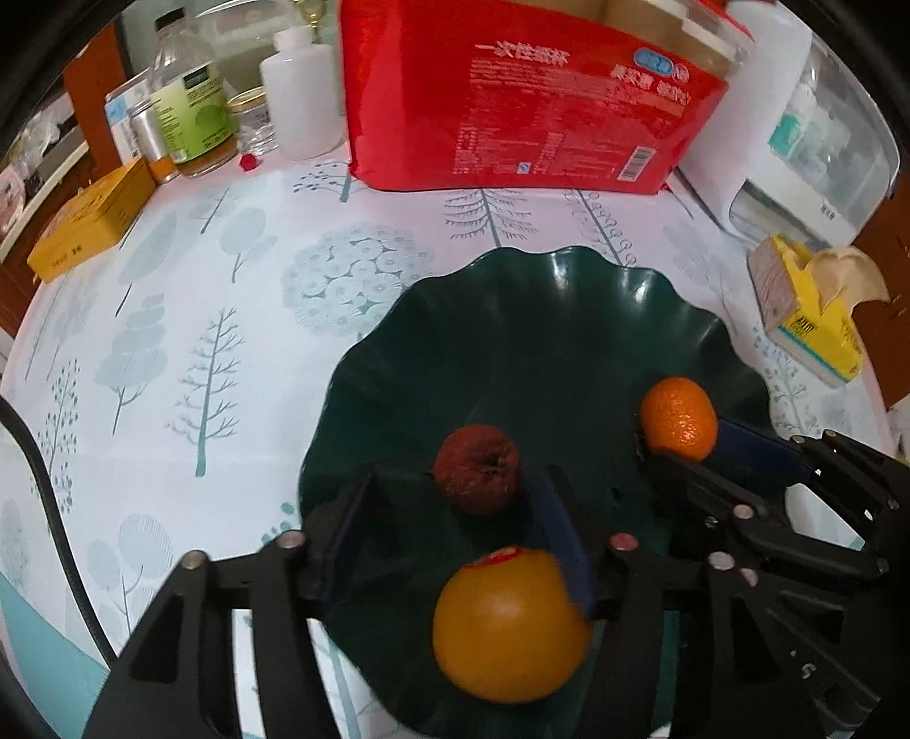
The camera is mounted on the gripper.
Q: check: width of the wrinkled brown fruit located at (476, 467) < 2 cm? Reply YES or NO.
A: NO.
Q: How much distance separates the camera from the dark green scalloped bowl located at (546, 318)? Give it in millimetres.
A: About 165 mm.
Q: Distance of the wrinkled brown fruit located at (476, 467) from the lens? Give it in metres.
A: About 0.113 m.
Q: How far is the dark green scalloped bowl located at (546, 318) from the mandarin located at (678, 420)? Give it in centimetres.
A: About 7.9 cm.
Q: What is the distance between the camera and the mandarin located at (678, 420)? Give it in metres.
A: About 0.120 m.
